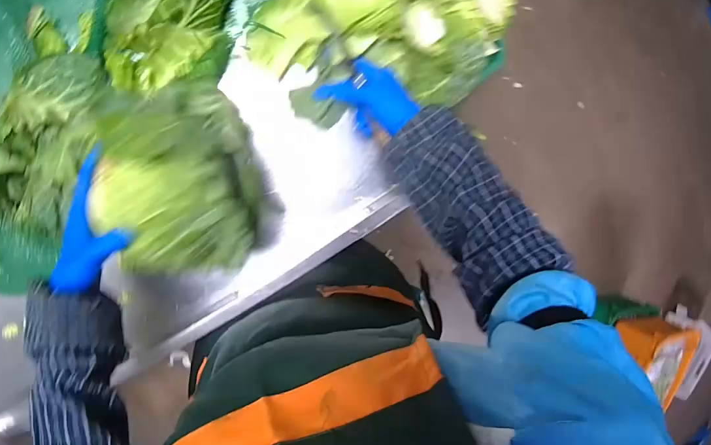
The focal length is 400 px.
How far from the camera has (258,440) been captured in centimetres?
21.3

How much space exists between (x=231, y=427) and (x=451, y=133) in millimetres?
351

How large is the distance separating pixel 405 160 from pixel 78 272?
359mm

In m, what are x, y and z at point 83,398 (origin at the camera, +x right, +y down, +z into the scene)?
(-0.255, 0.181, 0.299)

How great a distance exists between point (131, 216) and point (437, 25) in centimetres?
44.3

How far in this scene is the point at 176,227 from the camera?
0.341 m

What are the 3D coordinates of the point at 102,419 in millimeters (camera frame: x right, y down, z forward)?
(-241, 206, 308)

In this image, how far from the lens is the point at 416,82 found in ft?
1.670

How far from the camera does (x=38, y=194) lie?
40.3 cm

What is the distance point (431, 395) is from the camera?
0.219m

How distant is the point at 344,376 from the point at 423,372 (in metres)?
0.051

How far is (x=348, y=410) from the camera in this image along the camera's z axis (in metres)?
0.221

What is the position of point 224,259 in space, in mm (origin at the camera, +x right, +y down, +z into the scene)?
(-138, 41, 412)

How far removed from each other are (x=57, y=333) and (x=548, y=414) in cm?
40.1

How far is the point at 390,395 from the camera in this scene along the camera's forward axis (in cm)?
22.6

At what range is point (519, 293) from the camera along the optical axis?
31.1 centimetres

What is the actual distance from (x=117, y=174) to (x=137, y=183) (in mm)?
26

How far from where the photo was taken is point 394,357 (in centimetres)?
25.9
